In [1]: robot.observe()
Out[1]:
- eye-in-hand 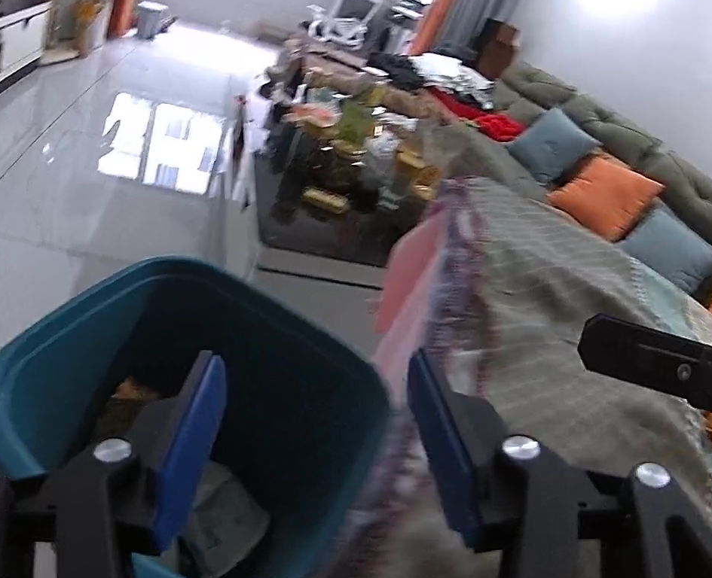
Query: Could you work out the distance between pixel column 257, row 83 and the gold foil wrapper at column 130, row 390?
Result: ~162.5 cm
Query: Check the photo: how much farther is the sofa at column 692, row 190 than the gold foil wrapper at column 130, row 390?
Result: That's about 128.9 cm.
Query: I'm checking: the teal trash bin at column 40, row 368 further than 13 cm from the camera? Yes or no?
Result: Yes.
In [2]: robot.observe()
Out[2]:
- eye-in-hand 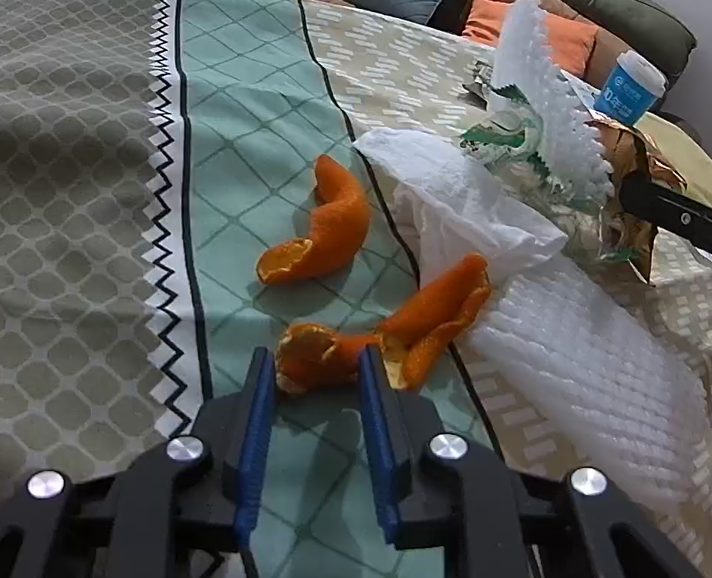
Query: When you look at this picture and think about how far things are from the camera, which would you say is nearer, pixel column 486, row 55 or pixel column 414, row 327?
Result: pixel column 414, row 327
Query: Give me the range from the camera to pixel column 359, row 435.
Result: Around 12.7 cm.
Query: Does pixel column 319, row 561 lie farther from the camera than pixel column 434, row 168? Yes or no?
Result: No.
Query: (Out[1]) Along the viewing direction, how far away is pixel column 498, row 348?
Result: Looks like 23.9 cm.
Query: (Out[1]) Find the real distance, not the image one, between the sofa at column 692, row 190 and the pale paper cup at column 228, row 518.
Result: ~211.0 cm
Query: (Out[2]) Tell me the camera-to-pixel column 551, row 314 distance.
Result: That's 15.6 cm.
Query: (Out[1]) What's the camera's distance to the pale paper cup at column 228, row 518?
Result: That's 30.9 cm.
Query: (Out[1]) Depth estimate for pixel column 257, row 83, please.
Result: Somewhere near 166.0 cm.
